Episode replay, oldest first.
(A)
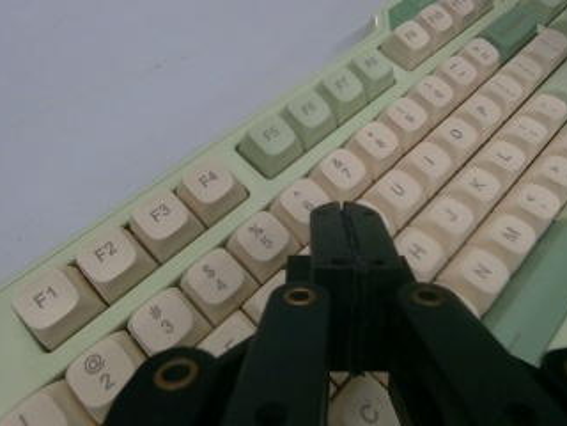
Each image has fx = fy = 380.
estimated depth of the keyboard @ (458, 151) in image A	14.4 centimeters
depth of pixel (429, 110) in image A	15.3 centimeters
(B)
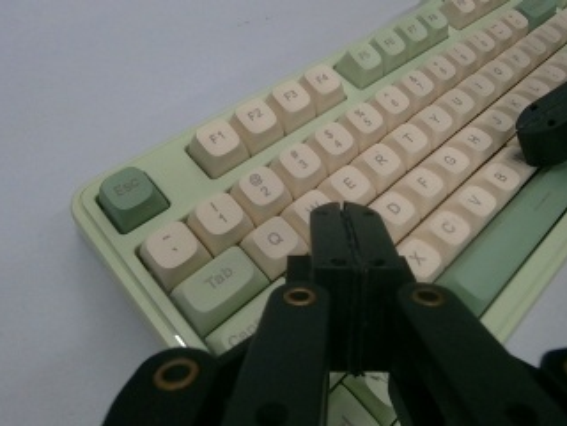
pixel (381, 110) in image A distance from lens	15.6 centimeters
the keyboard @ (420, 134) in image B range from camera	16.4 centimeters
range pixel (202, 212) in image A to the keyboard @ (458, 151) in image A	9.8 centimeters
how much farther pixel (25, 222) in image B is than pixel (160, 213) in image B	3.0 centimeters
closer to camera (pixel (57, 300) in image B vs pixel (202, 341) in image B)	pixel (202, 341) in image B
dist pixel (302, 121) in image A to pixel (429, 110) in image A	5.4 centimeters
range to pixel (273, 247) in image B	13.2 centimeters
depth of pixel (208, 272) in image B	12.5 centimeters
